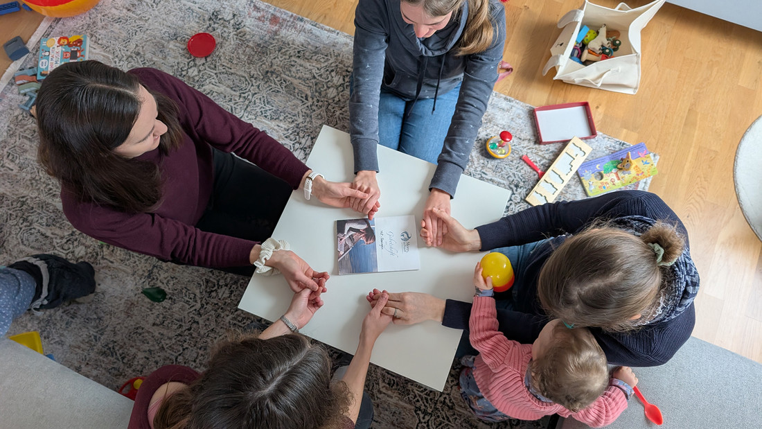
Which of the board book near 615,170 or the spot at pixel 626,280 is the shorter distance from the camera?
the spot at pixel 626,280
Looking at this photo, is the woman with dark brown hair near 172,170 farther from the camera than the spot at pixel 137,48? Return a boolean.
false
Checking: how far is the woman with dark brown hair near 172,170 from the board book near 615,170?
159.0 cm
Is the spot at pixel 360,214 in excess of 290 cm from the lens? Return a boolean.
false
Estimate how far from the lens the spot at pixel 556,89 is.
223.3 cm
